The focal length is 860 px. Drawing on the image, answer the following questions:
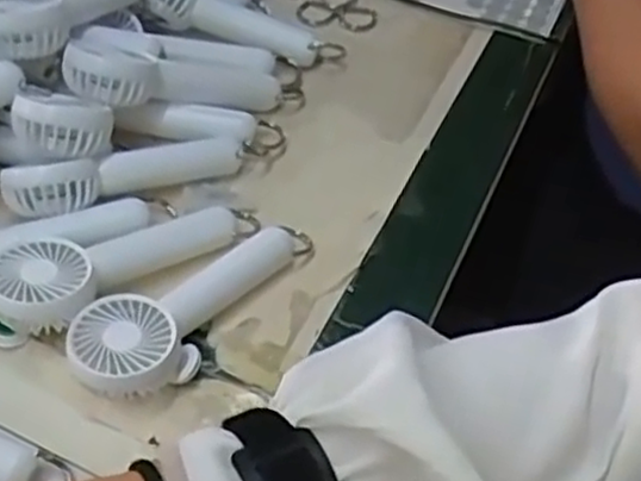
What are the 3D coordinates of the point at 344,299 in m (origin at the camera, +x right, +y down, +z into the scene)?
(0.014, 0.034, 0.499)

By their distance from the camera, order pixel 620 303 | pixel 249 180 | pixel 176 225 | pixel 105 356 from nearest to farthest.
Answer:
pixel 620 303, pixel 105 356, pixel 176 225, pixel 249 180

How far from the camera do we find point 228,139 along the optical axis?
550 millimetres

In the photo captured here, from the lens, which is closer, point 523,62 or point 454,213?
point 454,213

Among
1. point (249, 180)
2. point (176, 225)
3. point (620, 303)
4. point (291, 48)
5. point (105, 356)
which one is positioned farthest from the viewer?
point (291, 48)

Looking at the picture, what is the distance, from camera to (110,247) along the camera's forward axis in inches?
18.80

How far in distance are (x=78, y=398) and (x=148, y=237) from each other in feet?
0.34

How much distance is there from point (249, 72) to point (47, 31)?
14.4cm

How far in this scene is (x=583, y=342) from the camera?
364 mm

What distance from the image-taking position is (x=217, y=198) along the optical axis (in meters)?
0.54

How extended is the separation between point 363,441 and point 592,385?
97 millimetres

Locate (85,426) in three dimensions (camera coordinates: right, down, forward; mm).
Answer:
(-123, 97, 433)

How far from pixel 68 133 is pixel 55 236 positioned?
64 mm

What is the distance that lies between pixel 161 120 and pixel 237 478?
0.31 metres

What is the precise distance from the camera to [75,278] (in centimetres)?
45.2

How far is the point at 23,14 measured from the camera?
0.51 m

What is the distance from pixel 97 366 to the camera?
420mm

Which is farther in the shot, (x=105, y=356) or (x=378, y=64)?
(x=378, y=64)

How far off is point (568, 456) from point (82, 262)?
0.871 feet

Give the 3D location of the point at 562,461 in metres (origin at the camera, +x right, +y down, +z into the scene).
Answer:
(0.097, 0.090, 0.352)

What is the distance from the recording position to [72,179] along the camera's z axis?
493 millimetres

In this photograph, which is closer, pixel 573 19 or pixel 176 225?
pixel 176 225

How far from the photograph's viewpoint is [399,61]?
0.65 m
